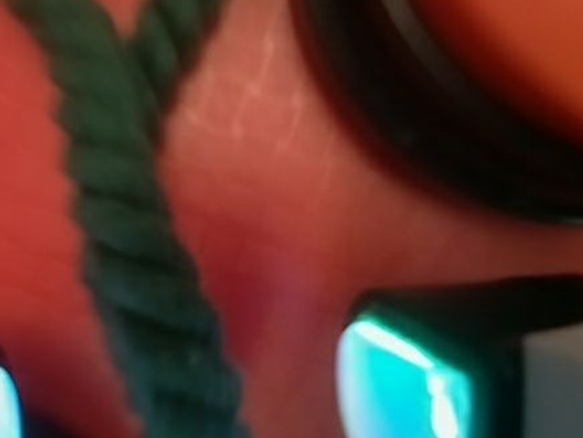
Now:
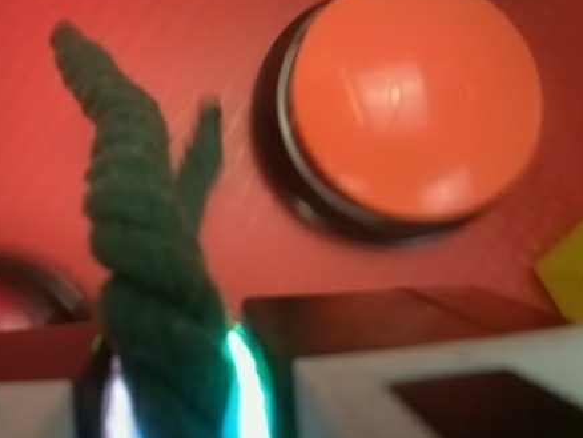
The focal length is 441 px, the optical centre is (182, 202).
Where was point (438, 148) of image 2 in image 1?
out of view
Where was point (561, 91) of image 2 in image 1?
out of view
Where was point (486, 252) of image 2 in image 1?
out of view
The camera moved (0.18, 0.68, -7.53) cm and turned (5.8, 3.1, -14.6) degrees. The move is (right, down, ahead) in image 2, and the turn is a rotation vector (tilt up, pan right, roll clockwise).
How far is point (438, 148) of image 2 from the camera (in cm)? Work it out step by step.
In image 1: out of view, so can't triangulate
Estimated depth ≈ 10.9 cm
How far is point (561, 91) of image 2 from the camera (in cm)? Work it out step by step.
In image 1: out of view, so can't triangulate
Estimated depth ≈ 14.3 cm
